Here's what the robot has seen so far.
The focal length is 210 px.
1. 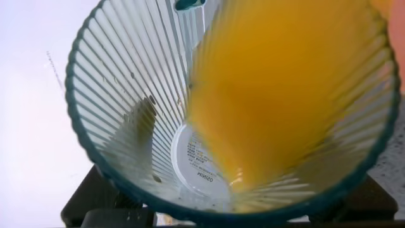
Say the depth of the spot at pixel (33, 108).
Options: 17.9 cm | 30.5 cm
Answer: 30.5 cm
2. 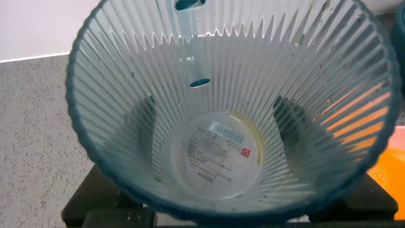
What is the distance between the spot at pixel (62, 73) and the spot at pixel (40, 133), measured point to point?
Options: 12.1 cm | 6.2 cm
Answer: 12.1 cm
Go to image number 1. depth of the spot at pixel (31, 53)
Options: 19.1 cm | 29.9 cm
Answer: 29.9 cm
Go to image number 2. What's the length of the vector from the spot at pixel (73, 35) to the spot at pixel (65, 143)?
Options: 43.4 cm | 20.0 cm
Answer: 20.0 cm
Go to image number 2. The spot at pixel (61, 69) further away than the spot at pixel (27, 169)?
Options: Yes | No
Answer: Yes
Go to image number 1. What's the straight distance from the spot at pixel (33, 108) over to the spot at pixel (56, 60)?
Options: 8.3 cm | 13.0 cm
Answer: 8.3 cm
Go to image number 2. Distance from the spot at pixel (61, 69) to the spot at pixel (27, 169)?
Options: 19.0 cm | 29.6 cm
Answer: 19.0 cm
